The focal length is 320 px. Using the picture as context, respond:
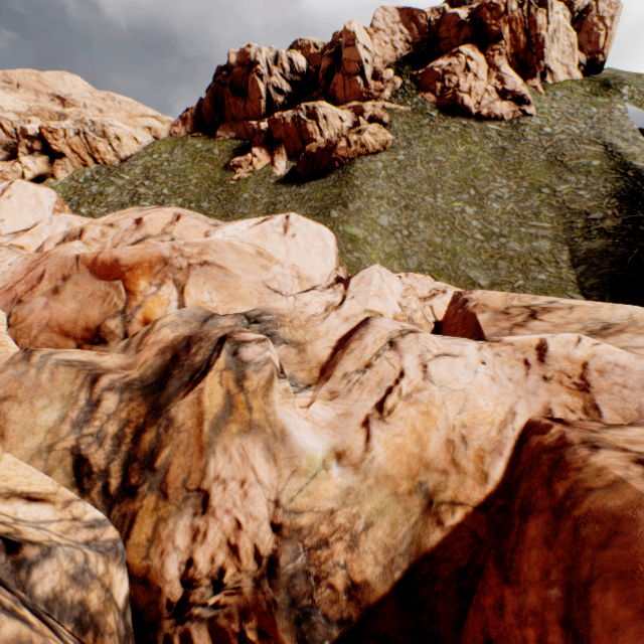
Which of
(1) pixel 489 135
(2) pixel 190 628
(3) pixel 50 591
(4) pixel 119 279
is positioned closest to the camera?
(3) pixel 50 591

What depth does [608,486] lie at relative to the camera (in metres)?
4.31

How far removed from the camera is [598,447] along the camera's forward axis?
5184 mm

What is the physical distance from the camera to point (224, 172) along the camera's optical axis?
141 ft

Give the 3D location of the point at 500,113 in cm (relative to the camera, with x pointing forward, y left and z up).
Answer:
(4138, -2295, 2683)

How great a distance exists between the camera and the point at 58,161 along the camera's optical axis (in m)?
44.2

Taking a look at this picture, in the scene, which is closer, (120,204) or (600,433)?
(600,433)

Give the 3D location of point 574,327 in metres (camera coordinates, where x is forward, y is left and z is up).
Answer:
(9.27, -7.25, -0.16)

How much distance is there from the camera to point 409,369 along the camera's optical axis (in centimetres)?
746

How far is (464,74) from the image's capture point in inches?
1678

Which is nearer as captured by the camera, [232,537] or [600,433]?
[232,537]

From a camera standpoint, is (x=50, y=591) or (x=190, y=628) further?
(x=190, y=628)

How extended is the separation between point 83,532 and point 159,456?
1484mm

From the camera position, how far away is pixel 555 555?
3.99 m

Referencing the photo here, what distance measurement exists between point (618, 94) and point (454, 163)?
1240 inches

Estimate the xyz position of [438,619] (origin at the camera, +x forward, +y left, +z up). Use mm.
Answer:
(5066, -1829, -4679)

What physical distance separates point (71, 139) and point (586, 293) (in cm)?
6151

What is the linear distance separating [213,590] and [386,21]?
64.8m

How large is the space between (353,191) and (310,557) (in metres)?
31.7

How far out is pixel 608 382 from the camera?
6.64 m

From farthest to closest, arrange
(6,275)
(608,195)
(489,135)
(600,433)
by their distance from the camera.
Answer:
1. (489,135)
2. (608,195)
3. (6,275)
4. (600,433)

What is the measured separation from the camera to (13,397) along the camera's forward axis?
247 inches

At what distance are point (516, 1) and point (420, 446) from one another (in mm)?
61757
